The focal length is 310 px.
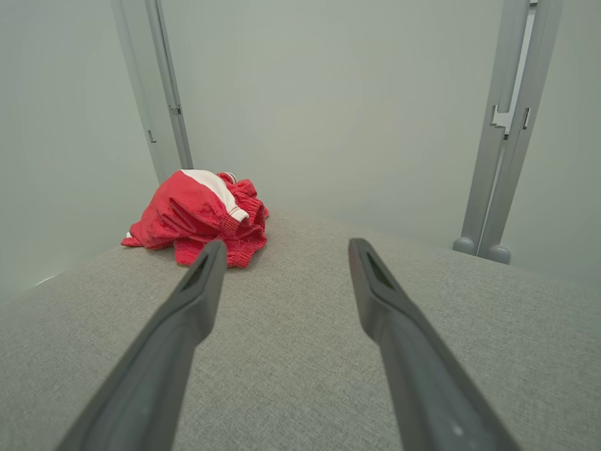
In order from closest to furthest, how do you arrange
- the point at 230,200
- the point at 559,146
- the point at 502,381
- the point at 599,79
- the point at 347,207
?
1. the point at 502,381
2. the point at 230,200
3. the point at 599,79
4. the point at 559,146
5. the point at 347,207

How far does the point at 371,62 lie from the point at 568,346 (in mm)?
591

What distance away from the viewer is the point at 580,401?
0.691 ft

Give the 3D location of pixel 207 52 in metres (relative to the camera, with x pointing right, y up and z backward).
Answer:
(-0.281, 0.525, -0.905)

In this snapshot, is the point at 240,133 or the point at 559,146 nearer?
the point at 559,146

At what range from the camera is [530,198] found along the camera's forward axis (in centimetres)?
58.0

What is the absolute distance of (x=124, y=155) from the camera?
801 mm

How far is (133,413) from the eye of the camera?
5.2 centimetres

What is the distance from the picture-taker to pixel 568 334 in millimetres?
267

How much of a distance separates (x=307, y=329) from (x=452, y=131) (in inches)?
20.44

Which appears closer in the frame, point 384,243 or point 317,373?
point 317,373

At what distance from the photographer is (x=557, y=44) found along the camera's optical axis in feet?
1.573

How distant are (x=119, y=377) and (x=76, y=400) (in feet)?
0.822

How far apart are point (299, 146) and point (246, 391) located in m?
0.699

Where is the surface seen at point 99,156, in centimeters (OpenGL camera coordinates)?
(-52.0, 17.9, -75.2)

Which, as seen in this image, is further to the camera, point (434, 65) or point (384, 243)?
point (434, 65)

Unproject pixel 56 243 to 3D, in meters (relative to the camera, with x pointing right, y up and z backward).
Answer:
(-0.614, -0.045, -0.719)

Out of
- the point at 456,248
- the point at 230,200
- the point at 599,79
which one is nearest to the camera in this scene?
the point at 230,200

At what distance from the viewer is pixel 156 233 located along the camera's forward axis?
0.383 m

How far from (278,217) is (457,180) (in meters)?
0.380

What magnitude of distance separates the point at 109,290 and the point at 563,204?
71.9cm

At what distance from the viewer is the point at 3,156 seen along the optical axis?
0.601m

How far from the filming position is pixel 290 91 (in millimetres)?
789
